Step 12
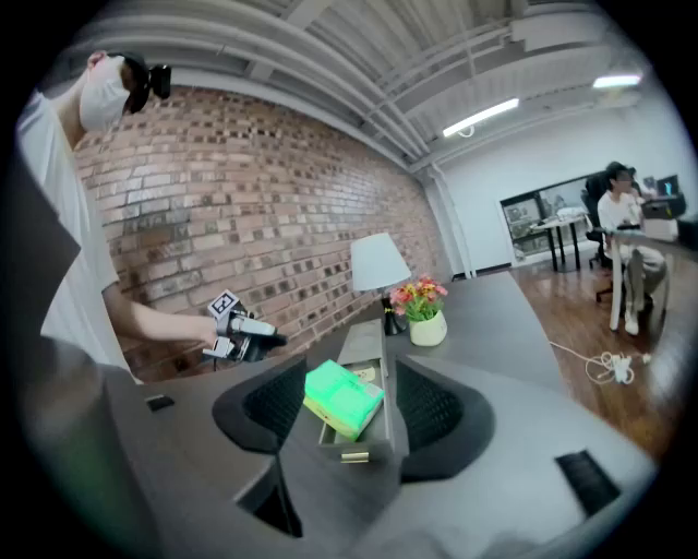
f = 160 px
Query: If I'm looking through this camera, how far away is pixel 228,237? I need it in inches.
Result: 21.3 inches
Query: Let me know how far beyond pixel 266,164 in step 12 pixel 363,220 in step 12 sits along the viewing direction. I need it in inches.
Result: 19.8 inches
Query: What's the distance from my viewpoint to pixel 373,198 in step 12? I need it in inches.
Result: 55.1 inches
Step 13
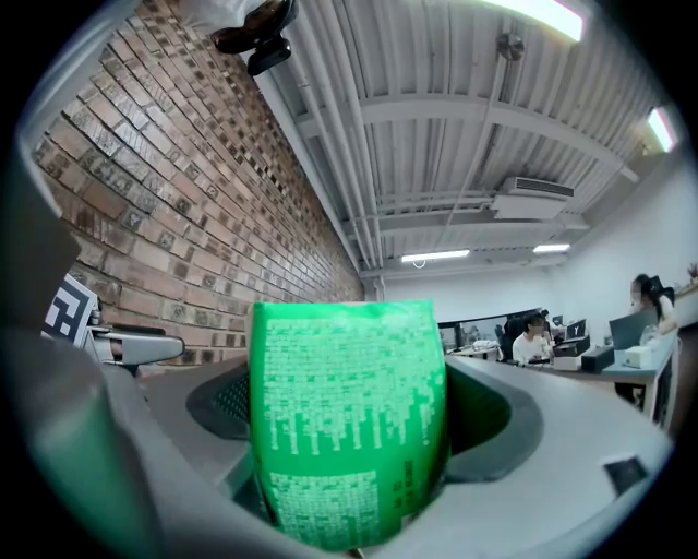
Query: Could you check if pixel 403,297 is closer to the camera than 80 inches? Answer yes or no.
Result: no
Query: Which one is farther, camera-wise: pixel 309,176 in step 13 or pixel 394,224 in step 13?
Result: pixel 394,224 in step 13
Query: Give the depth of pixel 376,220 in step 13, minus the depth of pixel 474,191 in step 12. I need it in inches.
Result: -18.4 inches
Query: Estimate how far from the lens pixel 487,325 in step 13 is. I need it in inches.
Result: 114.4 inches
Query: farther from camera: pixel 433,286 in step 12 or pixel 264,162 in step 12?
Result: pixel 264,162 in step 12
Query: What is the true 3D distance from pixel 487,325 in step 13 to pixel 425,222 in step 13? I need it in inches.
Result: 107.4 inches
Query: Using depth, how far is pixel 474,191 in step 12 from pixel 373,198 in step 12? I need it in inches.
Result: 98.9 inches
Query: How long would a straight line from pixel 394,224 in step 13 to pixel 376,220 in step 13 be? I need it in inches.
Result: 21.3 inches
